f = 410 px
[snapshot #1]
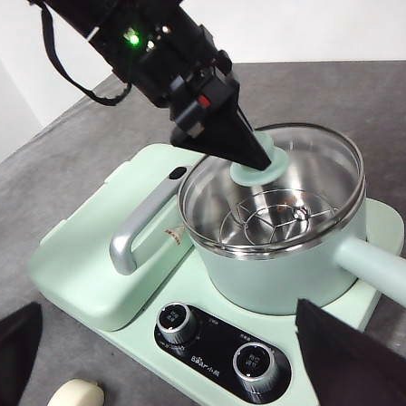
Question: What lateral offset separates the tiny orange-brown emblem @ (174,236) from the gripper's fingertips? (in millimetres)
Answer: 6 mm right.

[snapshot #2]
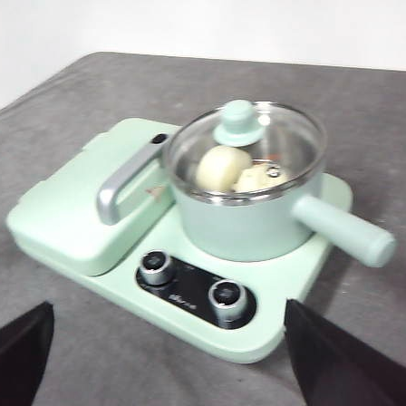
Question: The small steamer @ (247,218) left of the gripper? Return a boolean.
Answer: False

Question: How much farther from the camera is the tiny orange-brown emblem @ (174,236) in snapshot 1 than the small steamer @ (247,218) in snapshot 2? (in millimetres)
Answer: 65 mm.

